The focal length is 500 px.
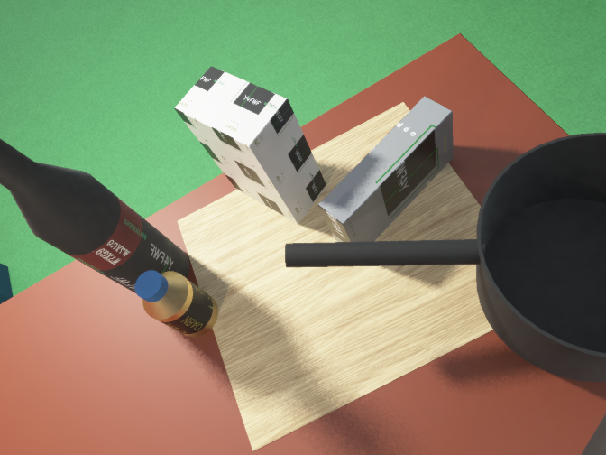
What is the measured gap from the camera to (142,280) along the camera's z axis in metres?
0.509

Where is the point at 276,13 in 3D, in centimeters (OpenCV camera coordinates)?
(-11.0, -88.0, 205.6)

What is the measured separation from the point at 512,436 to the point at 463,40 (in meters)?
0.495

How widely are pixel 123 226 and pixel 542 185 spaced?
0.429 meters

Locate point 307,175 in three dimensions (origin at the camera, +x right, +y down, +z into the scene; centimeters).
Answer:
(0.5, -6.0, 58.0)

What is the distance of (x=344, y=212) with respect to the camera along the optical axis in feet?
1.655

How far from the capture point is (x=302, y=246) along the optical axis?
1.448 feet

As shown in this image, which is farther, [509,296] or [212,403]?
[212,403]

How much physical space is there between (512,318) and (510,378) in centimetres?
10.4

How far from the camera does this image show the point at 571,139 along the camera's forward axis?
0.447 m

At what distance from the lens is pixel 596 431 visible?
337 mm

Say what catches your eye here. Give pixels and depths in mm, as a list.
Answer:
- pot (579, 255): 507 mm
- box (253, 142): 475 mm
- bottle (70, 208): 453 mm

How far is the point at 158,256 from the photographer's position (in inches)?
22.30

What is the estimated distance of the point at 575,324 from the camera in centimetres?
48.1

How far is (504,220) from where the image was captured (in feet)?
1.775

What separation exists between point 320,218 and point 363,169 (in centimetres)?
11.3

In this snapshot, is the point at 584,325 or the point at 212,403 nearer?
the point at 584,325
